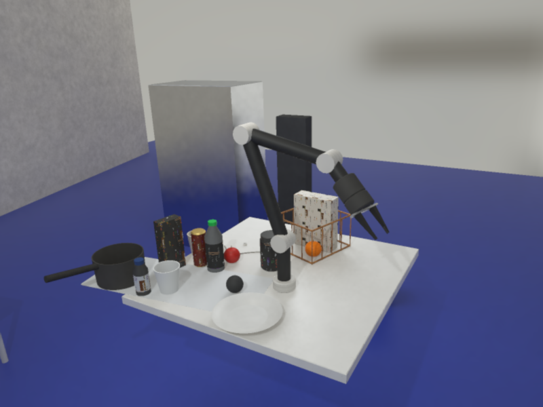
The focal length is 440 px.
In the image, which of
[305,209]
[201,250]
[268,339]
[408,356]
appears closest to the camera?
[268,339]

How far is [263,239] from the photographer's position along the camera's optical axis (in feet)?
4.928

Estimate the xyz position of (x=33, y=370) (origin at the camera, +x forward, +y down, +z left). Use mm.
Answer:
(2124, 811, 1153)

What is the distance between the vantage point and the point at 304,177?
115.86 inches

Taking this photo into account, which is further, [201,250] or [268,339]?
[201,250]

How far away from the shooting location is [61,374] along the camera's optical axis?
2.096 metres

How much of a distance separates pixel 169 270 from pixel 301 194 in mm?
566

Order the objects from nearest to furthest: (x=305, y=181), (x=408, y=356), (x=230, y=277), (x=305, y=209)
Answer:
1. (x=230, y=277)
2. (x=305, y=209)
3. (x=408, y=356)
4. (x=305, y=181)

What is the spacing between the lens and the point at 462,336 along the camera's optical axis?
2267 millimetres

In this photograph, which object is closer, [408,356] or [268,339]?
[268,339]

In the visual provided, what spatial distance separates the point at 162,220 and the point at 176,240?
92 mm

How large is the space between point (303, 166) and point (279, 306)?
172.9cm

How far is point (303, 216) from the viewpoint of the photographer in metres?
1.678

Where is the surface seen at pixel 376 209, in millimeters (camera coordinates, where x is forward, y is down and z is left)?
(1221, 18, -292)

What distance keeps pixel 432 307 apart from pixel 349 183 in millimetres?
1635

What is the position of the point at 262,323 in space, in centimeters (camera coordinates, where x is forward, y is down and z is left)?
(124.2, 34.1, 2.6)

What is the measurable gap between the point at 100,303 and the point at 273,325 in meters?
1.819

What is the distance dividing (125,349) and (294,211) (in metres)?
1.239

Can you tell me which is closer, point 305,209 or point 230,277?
point 230,277

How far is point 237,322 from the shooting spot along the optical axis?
1.252 meters

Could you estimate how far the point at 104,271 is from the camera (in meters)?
1.425

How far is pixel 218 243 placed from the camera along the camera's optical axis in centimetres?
150.9

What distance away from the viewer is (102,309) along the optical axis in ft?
8.551
